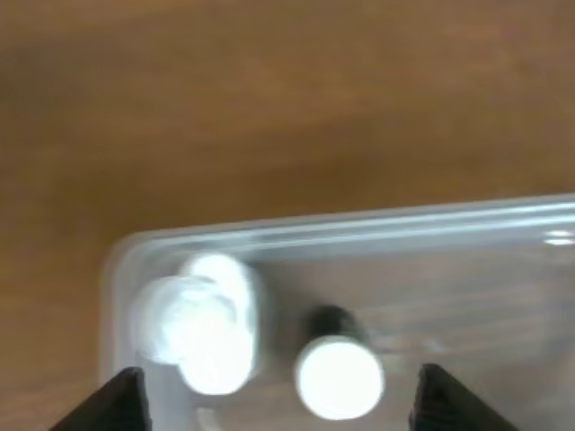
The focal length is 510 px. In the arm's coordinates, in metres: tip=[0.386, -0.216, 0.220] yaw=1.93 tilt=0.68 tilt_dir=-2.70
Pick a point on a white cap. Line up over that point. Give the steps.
White cap: pixel (339, 369)
Where the gripper would land: (302, 360)
Gap right in the image ≈ 0.014 m
Gap up in the image ≈ -0.003 m
Image right, in the arm's axes = (cos(yaw), sin(yaw)) = (cos(1.93), sin(1.93)) = (-0.352, 0.936)
Image up, in the arm's axes = (-sin(yaw), cos(yaw)) = (-0.936, -0.352)
Move = gap right × image right + gap up × image up = 0.014 × (-0.352, 0.936) + (-0.003) × (-0.936, -0.352) = (-0.002, 0.014) m
Target = tip + move = (0.386, -0.216) + (-0.002, 0.014) = (0.384, -0.202) m
Length of the move = √((-0.002)² + 0.014²) = 0.014 m
Lined up before moving (within 0.02 m)? 0.014 < 0.02, so yes
